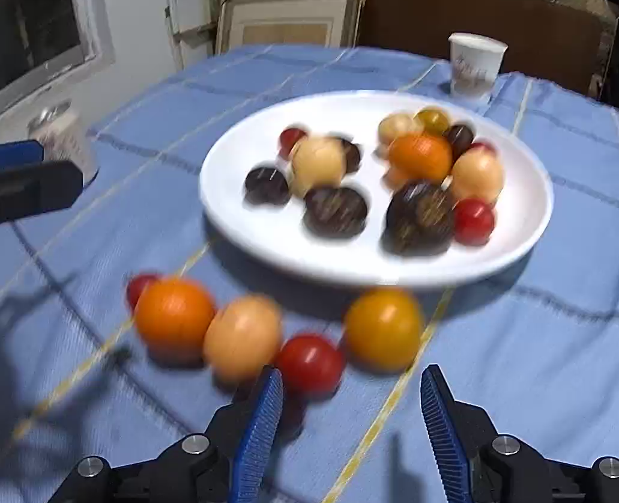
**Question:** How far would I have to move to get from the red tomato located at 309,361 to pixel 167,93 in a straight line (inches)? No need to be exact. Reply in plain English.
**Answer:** My estimate is 19 in.

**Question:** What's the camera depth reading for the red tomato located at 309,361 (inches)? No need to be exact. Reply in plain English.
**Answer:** About 6 in from the camera.

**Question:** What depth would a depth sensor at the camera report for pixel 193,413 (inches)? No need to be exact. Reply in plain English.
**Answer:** 7 in from the camera.

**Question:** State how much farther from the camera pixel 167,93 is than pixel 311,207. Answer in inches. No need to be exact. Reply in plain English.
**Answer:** It's 10 in farther away.

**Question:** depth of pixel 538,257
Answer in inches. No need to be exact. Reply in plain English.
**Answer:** Around 9 in.

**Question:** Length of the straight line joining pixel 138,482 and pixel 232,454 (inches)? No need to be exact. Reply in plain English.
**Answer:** 1 in or so.

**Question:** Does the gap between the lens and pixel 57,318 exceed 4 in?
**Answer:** Yes.

